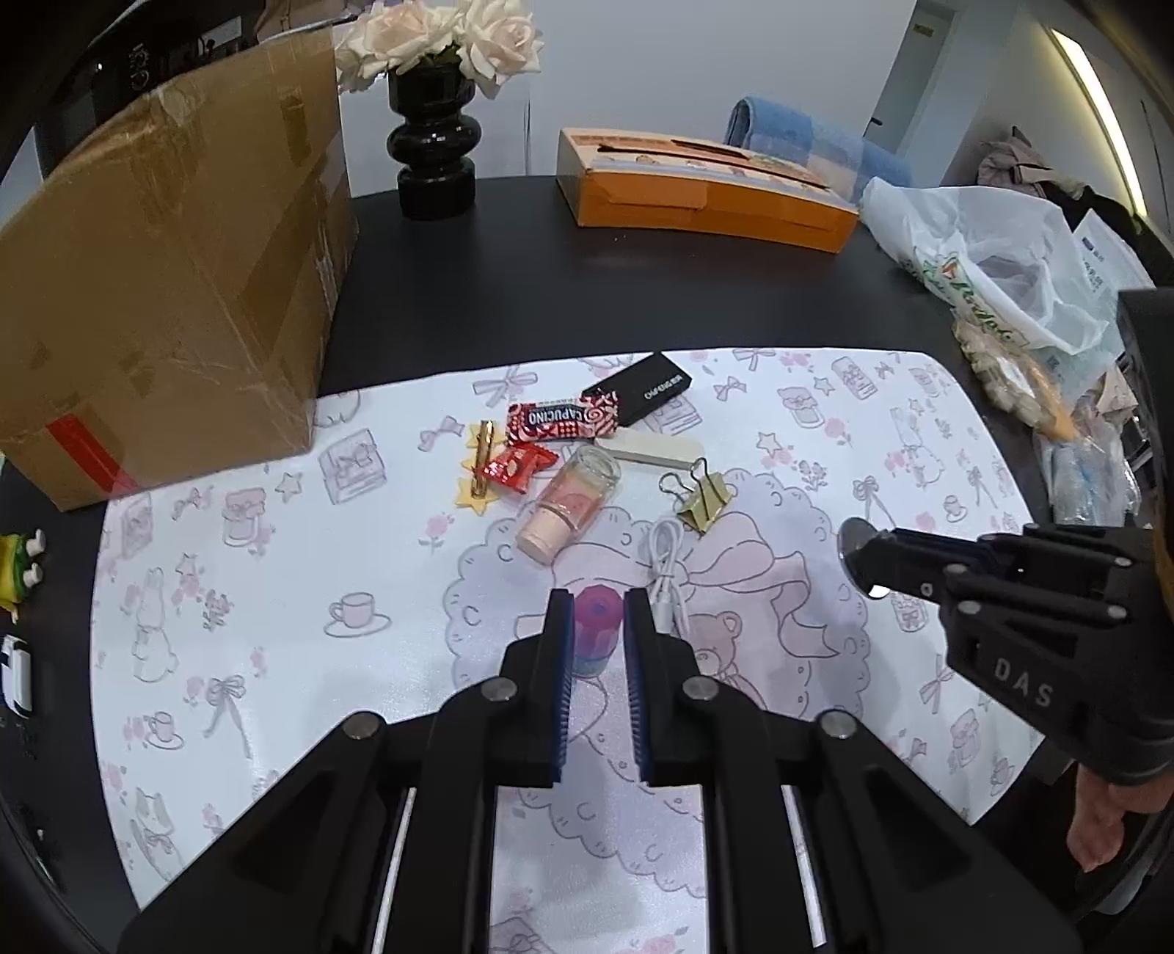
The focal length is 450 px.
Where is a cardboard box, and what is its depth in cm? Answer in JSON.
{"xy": [621, 180], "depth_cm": 33.2}
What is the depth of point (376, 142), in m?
0.689
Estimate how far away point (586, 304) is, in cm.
31.1
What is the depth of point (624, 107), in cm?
87.4
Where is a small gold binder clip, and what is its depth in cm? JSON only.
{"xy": [703, 501], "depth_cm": 22.9}
